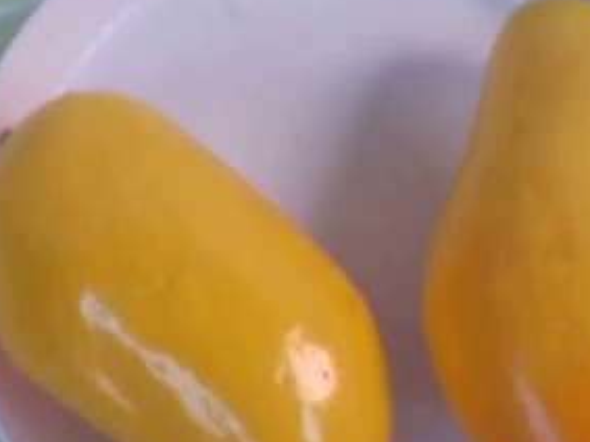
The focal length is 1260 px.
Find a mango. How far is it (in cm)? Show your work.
Pixel: (157, 295)
Edges: (103, 430), (282, 212)
Apparent size = √((282 − 103)² + (430 − 212)²) = 282 px
Actual size ≈ 6.1 cm
Distance = focal length × actual size / apparent size = 1260 × 6.1 / 282 = 27.3 cm
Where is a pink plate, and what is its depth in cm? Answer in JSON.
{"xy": [309, 19], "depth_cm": 34.1}
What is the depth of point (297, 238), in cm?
28.3
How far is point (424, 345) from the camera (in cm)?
31.4
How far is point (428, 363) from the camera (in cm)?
31.3
